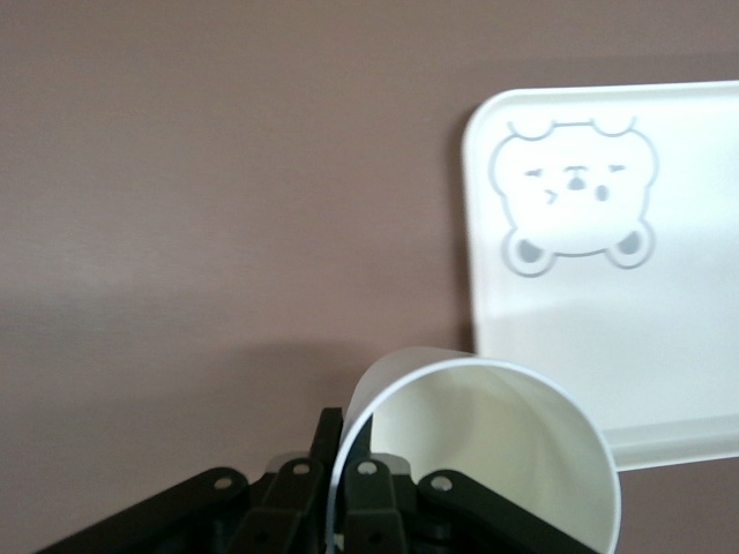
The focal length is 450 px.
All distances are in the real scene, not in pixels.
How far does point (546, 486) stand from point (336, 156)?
189mm

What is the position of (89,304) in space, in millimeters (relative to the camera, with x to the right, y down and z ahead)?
(-153, 12, 240)

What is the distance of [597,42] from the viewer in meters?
0.26

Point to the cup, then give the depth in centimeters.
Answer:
(497, 451), 18.6 centimeters

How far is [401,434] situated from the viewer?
0.20 metres

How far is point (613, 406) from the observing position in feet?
0.88

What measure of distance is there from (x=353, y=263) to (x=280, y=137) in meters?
0.08

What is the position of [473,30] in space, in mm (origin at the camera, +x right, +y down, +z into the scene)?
(58, -144, 254)

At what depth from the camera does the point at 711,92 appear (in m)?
0.26

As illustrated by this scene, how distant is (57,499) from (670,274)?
0.37 meters

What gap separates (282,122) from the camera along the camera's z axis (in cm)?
24.6

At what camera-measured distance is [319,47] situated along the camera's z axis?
247 mm

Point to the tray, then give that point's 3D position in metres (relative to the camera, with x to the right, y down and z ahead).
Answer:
(670, 369), at (0.181, 0.054, 0.271)

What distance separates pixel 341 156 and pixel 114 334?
0.517 ft

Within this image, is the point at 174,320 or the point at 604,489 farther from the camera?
the point at 174,320

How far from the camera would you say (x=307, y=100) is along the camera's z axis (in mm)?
247

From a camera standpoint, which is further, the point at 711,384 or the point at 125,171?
the point at 711,384

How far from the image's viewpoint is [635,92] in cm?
25.5

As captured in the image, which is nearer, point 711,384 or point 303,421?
point 303,421
